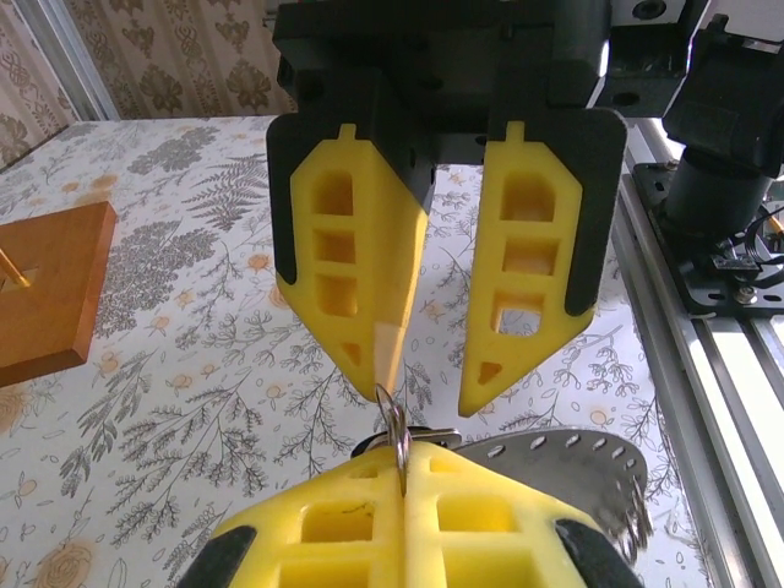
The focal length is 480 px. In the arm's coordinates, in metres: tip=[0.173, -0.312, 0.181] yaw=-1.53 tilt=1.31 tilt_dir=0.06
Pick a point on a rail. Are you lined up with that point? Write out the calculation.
Rail: pixel (704, 368)
Going straight down, the gripper lands: below the picture
Error right in the picture ≈ 0.175 m
Error up in the picture ≈ 0.145 m
Picture right, in the arm's axes = (cos(yaw), sin(yaw)) = (cos(-1.53), sin(-1.53)) = (0.041, -0.999)
Picture up, in the arm's axes = (-sin(yaw), cos(yaw)) = (0.999, 0.041)
Move = error right × picture right + error up × picture up = 0.175 × (0.041, -0.999) + 0.145 × (0.999, 0.041) = (0.152, -0.169) m
Target = tip + move = (0.173, -0.312) + (0.152, -0.169) = (0.325, -0.481) m
Distance to move = √(0.152² + (-0.169)²) = 0.227 m
Lined up (within 0.02 m)? 0.227 ≥ 0.02, so no
